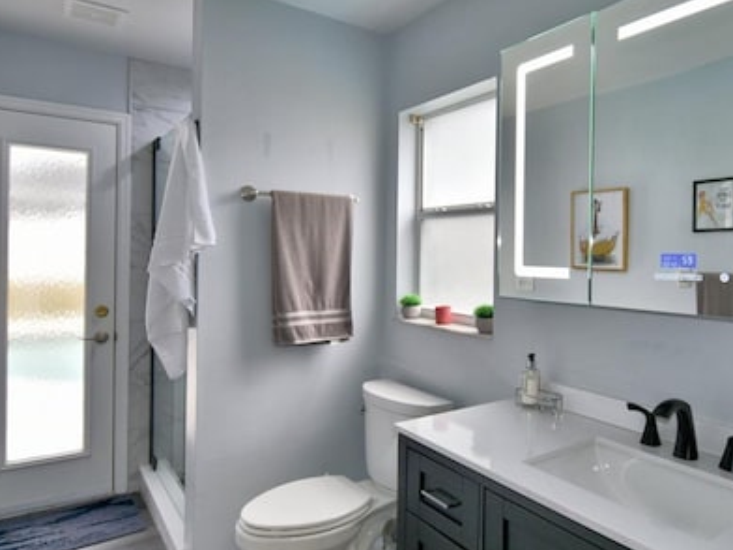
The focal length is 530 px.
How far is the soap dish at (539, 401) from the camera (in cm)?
179.2
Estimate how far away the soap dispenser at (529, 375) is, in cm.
180.5
